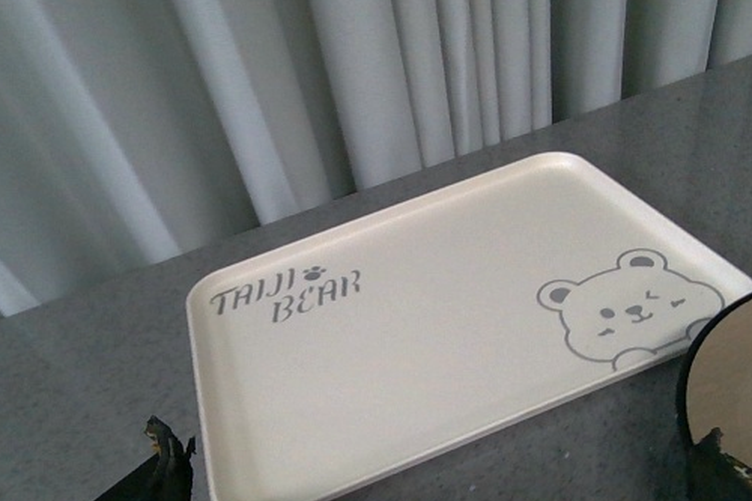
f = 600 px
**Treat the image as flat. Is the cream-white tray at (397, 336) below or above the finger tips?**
above

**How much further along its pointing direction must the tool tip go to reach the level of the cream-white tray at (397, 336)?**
321 millimetres

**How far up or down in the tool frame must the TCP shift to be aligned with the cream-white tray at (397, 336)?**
down: 158 millimetres

